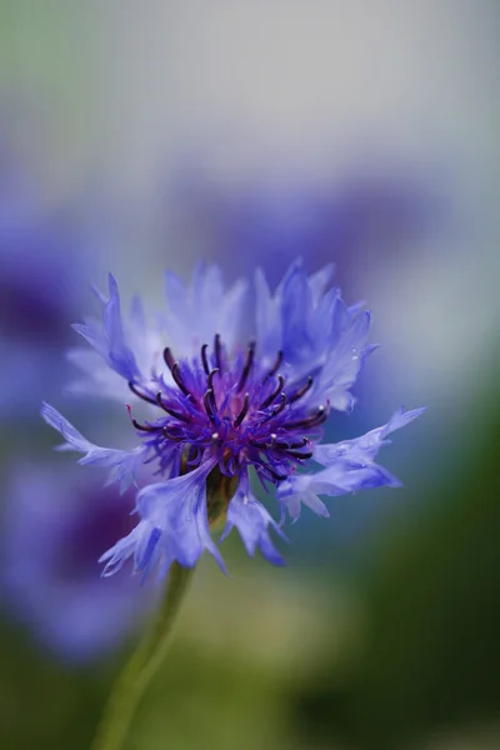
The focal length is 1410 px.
From the viewpoint of this photo, the stamen at (246, 366) is 16.0 cm away.
Relative to the camera, the blue flower head at (226, 411) sits at a depth of 15.6 cm.
In this image, the depth of the point at (296, 440) is roughly 15.3 cm.
